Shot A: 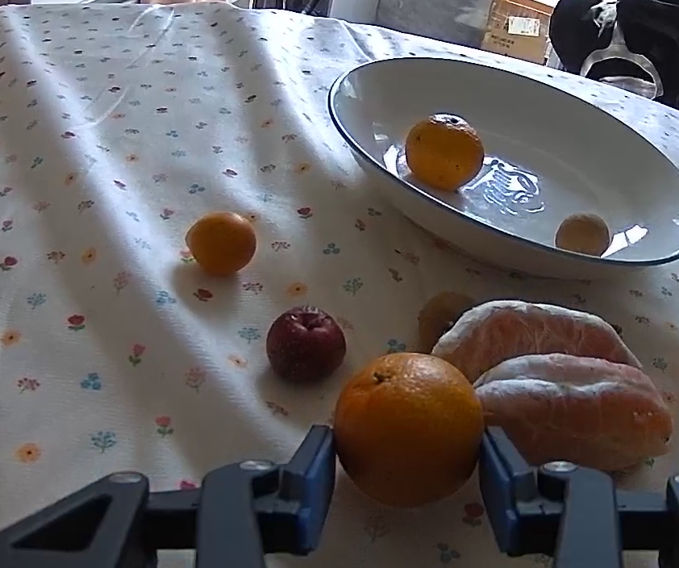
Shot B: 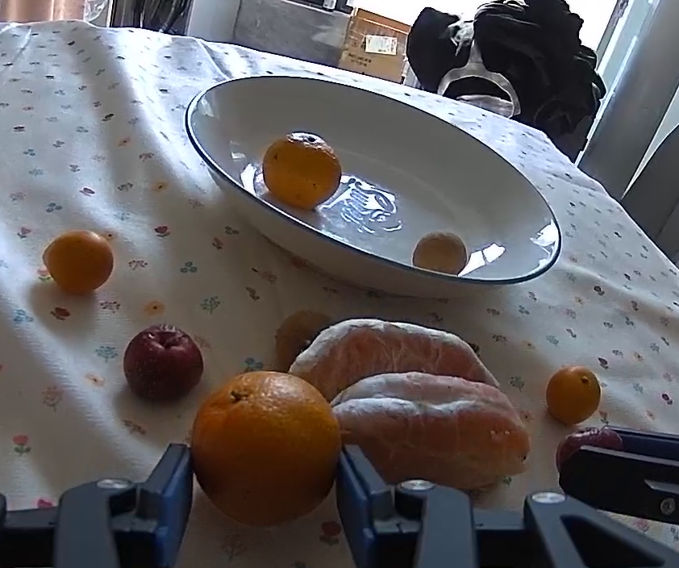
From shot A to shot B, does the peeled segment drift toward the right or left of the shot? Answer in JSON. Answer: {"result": "left"}
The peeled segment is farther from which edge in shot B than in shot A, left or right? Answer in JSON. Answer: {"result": "right"}
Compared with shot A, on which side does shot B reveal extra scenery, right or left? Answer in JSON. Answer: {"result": "right"}
